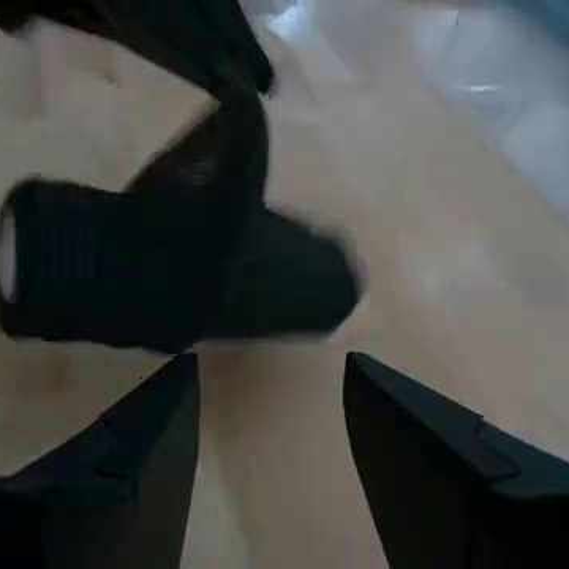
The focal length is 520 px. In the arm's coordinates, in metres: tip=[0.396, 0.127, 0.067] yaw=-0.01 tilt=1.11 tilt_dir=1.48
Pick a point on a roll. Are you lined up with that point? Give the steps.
Roll: at (157, 269)
Spot straight below the gripper: (220, 495)
Offset right in the picture ≈ -0.026 m
Offset up in the picture ≈ 0.027 m
Picture right, in the arm's axes = (cos(yaw), sin(yaw)) = (cos(-0.01), sin(-0.01)) = (1.000, -0.010)
Picture up, in the arm's axes = (-sin(yaw), cos(yaw)) = (0.010, 1.000)
Move = offset right × picture right + offset up × picture up = -0.026 × (1.000, -0.010) + 0.027 × (0.010, 1.000) = (-0.026, 0.027) m
Goal = tip + move = (0.396, 0.127) + (-0.026, 0.027) = (0.370, 0.154) m
Length of the move = √((-0.026)² + 0.027²) = 0.037 m
Lined up (within 0.02 m)? 0.037 ≥ 0.02, so no
